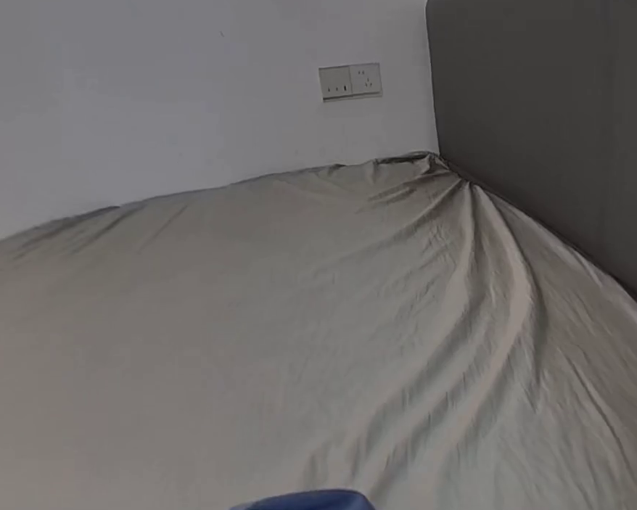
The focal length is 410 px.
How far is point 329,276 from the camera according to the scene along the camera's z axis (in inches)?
25.00

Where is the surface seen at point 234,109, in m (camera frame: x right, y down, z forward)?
(-0.229, -0.432, 1.160)

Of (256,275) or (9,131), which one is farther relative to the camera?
(9,131)

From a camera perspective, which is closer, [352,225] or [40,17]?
[352,225]

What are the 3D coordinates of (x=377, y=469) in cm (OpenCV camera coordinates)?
(5.6, 17.9, 31.8)

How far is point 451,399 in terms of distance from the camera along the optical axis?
38.4 centimetres

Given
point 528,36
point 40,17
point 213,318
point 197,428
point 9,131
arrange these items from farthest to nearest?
point 9,131 → point 40,17 → point 528,36 → point 213,318 → point 197,428

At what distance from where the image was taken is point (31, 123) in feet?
3.483

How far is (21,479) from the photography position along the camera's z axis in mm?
310

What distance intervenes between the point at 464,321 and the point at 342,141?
85.6 cm

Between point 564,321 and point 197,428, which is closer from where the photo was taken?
point 197,428

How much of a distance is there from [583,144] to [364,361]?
0.490m

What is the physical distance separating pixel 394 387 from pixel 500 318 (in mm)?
190

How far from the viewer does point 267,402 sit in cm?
40.4

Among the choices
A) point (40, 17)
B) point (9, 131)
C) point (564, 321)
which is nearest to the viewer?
point (564, 321)

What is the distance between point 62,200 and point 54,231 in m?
0.123

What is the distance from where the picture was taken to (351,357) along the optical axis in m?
0.459

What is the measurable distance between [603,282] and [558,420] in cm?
31.2

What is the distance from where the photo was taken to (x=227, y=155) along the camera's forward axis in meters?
1.212

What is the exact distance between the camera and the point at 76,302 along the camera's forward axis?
664mm

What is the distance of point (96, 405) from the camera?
1.357 ft

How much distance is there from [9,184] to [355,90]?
1.146m

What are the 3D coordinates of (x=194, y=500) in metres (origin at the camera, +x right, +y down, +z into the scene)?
(-0.104, 0.210, 0.298)
